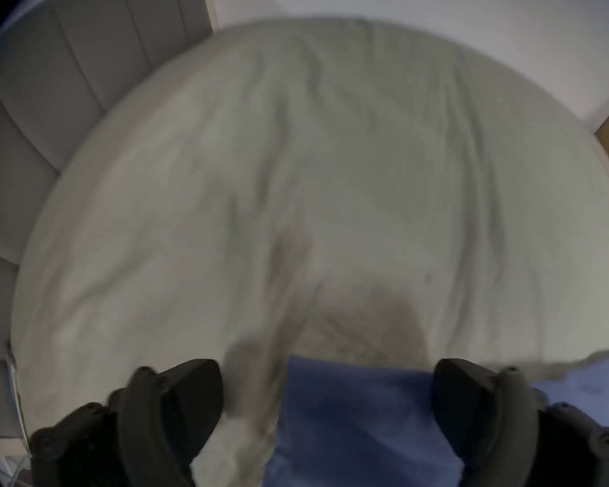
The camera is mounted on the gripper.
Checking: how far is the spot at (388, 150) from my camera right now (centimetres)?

14.3 centimetres.

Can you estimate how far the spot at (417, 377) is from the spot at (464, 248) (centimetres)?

7.8 centimetres.

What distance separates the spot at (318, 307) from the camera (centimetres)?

10.1 centimetres.

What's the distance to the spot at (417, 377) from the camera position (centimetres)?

8.2 centimetres.

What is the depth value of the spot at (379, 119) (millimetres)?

159 millimetres.

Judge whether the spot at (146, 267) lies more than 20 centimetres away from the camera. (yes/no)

No.

